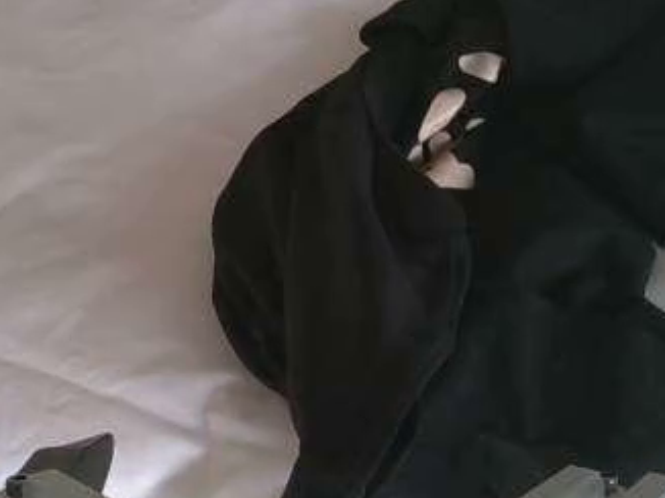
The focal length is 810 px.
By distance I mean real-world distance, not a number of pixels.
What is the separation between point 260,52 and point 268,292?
22.6 cm

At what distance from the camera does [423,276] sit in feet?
1.099

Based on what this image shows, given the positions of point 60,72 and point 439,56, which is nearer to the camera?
point 439,56

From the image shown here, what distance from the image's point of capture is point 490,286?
0.347m

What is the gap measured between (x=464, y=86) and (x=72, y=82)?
299 mm

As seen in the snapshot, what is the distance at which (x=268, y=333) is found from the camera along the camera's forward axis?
1.211 ft

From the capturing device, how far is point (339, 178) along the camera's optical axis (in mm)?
375

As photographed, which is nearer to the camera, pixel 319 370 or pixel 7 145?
pixel 319 370

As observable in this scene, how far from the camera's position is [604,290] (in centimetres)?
34.7

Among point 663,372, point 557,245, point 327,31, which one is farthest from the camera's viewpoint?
point 327,31

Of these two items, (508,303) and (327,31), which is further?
(327,31)

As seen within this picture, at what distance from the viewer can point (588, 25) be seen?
0.422 m

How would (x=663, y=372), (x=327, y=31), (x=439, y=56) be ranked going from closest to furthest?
1. (x=663, y=372)
2. (x=439, y=56)
3. (x=327, y=31)

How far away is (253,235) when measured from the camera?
39.6 centimetres

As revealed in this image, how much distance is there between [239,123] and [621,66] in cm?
22.0

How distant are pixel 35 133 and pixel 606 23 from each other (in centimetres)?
37.1

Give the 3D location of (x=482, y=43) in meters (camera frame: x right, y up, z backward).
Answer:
(0.077, 0.107, -0.431)

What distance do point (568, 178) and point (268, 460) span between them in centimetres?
18.7

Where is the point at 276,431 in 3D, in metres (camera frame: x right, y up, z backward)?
(-0.026, -0.083, -0.362)

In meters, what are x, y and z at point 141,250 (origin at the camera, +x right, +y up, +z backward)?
(-0.109, -0.001, -0.451)

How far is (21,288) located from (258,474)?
19.7 cm

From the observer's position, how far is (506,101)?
1.408 feet

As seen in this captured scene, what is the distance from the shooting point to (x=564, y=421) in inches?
11.71
